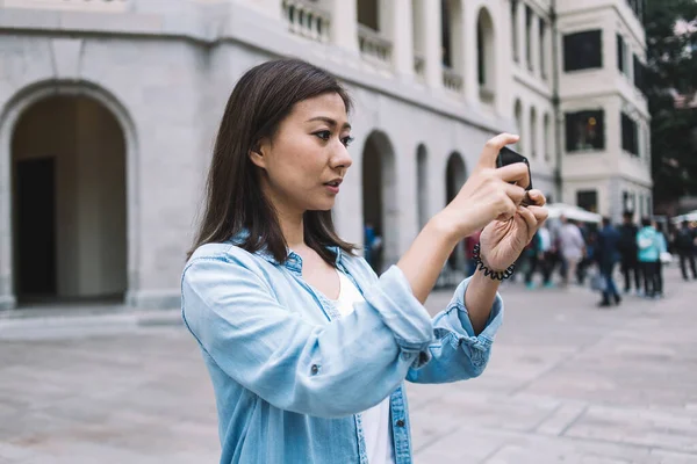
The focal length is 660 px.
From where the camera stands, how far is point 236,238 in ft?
5.00

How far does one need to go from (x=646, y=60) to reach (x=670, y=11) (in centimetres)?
350

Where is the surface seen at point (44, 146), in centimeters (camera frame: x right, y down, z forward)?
(-662, -186, 1434)

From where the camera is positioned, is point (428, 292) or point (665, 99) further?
point (665, 99)

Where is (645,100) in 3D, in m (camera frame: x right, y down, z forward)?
(19.16, -8.51, 42.47)

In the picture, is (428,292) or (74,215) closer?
(428,292)

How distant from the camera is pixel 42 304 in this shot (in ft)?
39.3

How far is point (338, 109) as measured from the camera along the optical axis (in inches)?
59.1

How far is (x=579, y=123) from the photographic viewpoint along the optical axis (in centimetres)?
3372

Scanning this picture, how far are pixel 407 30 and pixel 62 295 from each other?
10451 mm

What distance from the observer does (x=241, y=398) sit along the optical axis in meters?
1.45

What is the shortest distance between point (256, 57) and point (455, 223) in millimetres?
11181

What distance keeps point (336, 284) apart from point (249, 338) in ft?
1.57

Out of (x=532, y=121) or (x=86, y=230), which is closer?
(x=86, y=230)

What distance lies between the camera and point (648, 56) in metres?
45.2

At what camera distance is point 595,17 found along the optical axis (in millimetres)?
32938

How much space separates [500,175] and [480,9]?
22.3 metres

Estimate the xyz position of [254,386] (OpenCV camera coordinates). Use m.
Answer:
(-0.18, 0.30, 1.26)

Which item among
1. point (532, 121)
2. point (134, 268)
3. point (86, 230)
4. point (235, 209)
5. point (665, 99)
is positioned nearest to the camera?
point (235, 209)

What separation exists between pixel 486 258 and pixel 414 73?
16.5 meters

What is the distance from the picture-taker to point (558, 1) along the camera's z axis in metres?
33.5

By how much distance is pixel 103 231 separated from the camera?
14.3 metres

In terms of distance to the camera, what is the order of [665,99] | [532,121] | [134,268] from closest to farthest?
1. [134,268]
2. [532,121]
3. [665,99]
